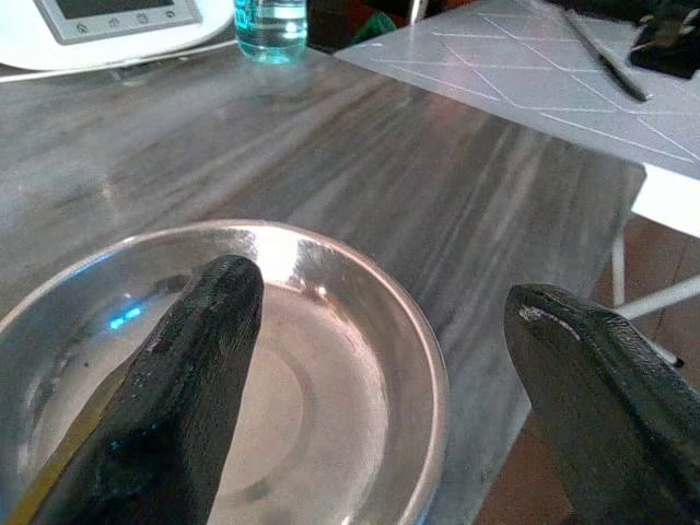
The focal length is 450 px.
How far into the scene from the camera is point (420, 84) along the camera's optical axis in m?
0.421

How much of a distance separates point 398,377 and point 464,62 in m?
0.408

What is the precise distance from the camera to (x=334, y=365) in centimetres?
18.4

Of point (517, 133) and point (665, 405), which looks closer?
point (665, 405)

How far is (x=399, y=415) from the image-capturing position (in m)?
0.167

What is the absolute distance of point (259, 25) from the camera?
0.422m

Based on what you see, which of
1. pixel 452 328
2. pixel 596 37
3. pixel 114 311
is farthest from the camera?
pixel 596 37

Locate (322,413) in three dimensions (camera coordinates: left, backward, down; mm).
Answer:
(12, -170, 60)

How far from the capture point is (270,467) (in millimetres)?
155

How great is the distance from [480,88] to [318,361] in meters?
0.350

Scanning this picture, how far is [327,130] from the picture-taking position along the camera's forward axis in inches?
13.37

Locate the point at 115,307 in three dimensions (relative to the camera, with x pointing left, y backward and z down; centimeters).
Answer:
(9.7, -17.9, 2.0)

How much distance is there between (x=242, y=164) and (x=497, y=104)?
0.244 metres

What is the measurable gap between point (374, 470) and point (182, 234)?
0.127m

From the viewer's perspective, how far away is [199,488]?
0.067m

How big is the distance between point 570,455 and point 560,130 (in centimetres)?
35.9

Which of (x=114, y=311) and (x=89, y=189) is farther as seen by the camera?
(x=89, y=189)

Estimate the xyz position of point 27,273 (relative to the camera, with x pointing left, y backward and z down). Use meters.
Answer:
(0.159, -0.214, 0.008)

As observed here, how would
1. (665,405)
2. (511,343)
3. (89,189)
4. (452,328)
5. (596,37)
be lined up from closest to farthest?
(665,405) < (511,343) < (452,328) < (89,189) < (596,37)

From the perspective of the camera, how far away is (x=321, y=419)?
168 mm

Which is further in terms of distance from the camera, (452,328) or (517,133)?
(517,133)

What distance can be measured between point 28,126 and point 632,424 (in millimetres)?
387

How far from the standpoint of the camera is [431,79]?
0.433 m
